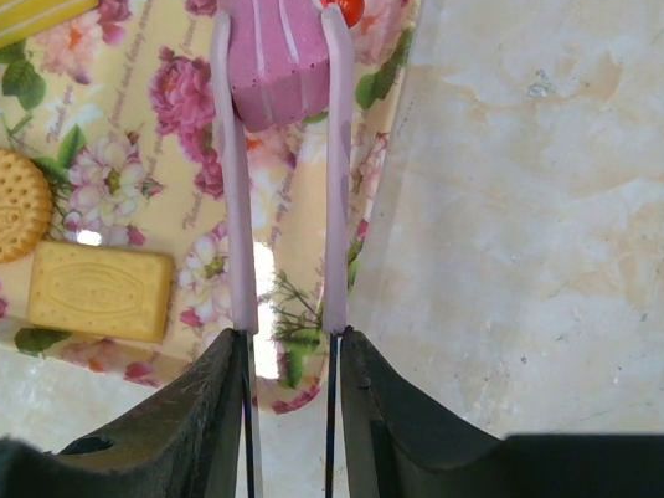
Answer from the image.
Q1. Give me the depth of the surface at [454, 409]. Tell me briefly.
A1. Estimated at 214 mm.

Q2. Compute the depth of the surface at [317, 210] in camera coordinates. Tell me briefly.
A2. Roughly 219 mm from the viewpoint.

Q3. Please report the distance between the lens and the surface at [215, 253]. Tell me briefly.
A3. Roughly 218 mm from the viewpoint.

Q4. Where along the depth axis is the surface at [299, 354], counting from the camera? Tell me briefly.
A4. About 215 mm.

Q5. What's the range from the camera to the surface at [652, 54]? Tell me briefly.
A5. 227 mm or so.

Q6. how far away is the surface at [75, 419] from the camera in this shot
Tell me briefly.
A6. About 216 mm from the camera.

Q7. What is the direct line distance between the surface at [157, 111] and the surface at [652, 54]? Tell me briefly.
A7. 206 mm or so.

